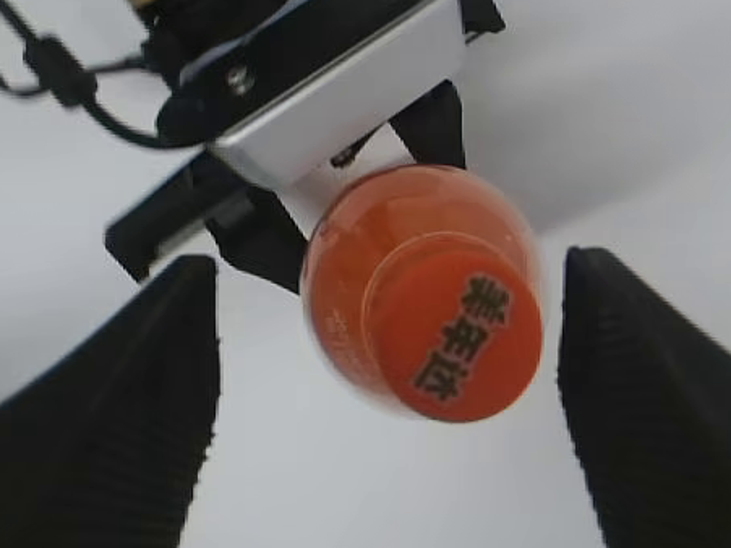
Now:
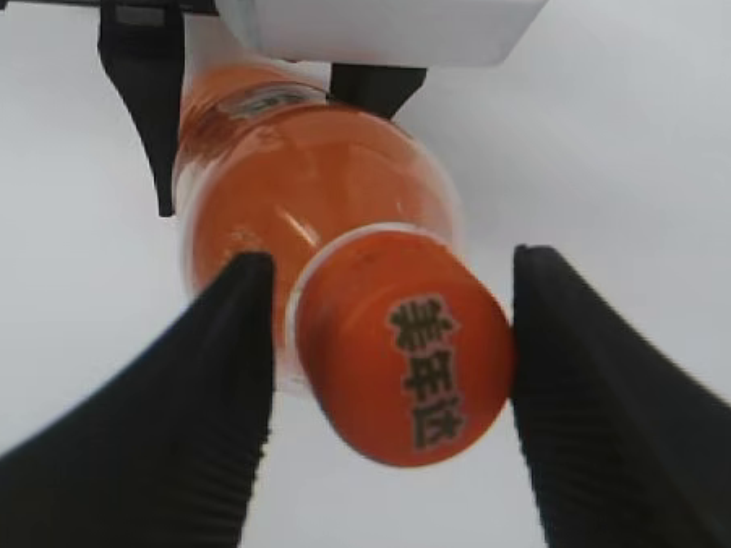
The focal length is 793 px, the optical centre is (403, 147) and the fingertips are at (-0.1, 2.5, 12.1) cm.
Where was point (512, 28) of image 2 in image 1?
[451, 27]
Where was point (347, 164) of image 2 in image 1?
[389, 219]
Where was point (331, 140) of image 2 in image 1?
[367, 208]
